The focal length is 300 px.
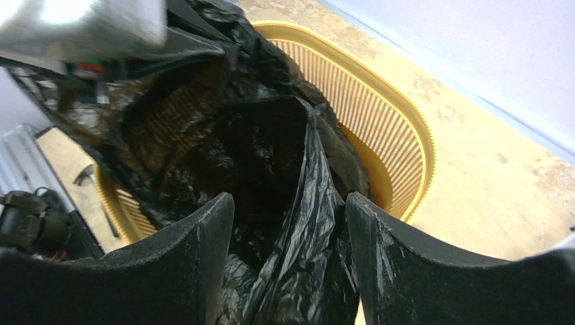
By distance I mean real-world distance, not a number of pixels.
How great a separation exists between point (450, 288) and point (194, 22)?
19.9 cm

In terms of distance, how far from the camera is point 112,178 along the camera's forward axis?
8.50 inches

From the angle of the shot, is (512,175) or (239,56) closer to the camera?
(239,56)

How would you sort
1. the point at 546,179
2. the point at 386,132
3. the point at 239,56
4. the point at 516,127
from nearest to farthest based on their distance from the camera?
the point at 239,56 → the point at 386,132 → the point at 546,179 → the point at 516,127

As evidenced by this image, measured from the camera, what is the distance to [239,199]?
13.56 inches

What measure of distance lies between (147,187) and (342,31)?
61.1cm

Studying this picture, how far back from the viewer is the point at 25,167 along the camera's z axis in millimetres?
598

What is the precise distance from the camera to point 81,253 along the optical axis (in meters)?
0.511

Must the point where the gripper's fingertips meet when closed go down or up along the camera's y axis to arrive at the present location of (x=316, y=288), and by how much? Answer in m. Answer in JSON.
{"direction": "down", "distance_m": 0.031}

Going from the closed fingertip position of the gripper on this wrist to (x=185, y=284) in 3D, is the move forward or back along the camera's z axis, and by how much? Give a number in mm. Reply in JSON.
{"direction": "back", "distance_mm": 66}

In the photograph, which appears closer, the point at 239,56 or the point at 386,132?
the point at 239,56

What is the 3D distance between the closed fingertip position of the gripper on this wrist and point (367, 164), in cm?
23.3

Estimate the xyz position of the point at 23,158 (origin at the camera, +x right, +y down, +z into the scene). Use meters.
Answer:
(-0.564, -0.018, 0.608)

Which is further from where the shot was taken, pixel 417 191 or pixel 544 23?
pixel 544 23

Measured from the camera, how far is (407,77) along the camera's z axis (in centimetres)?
62.0

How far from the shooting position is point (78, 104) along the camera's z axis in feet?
0.633

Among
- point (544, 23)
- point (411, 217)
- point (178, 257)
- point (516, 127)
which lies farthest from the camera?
point (516, 127)

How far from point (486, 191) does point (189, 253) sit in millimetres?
562

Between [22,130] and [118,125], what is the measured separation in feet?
2.025

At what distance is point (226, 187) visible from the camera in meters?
0.344

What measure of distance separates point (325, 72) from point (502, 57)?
1.379ft

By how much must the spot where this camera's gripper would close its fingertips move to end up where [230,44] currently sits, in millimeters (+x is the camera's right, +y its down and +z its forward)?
(-45, -118, 72)

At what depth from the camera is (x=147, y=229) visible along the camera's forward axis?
0.811ft

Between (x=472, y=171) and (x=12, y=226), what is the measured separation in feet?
2.388

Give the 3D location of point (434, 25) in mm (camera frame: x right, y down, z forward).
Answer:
(283, -282, 582)

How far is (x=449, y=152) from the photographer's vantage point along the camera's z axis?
54.4 centimetres

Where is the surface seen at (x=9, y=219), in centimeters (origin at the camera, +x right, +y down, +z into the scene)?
(-39.4, 7.3, 40.4)
